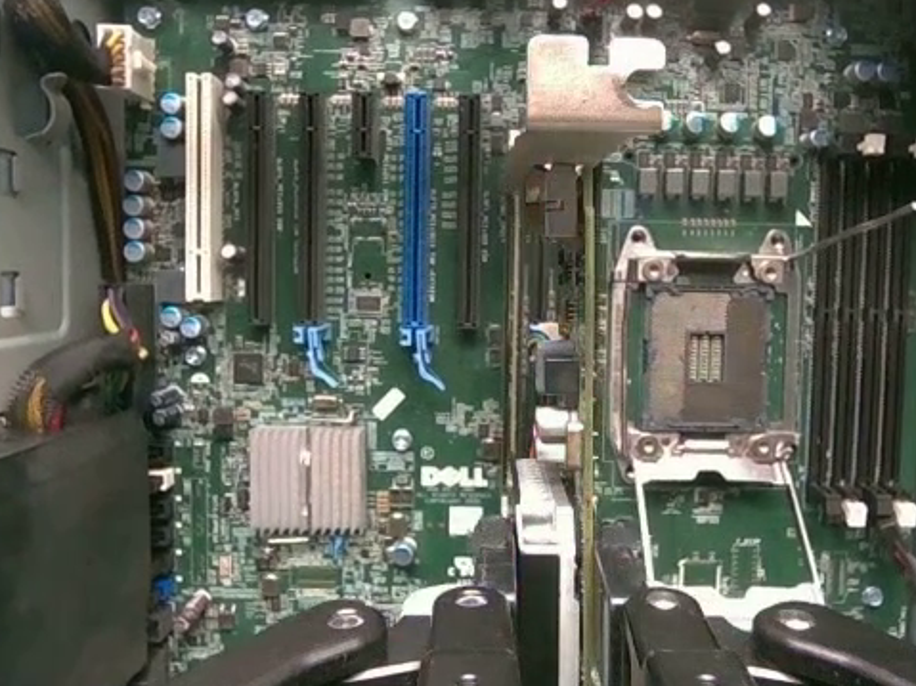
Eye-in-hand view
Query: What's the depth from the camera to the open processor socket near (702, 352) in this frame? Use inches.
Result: Maybe 11.9in.
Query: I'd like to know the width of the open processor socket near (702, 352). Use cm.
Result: About 7.6cm across.
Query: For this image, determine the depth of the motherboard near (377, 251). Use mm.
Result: Roughly 298mm.
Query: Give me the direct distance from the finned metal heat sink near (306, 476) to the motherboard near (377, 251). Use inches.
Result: About 3.6in apart.
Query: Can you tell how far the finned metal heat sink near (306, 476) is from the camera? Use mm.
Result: I'd say 294mm.
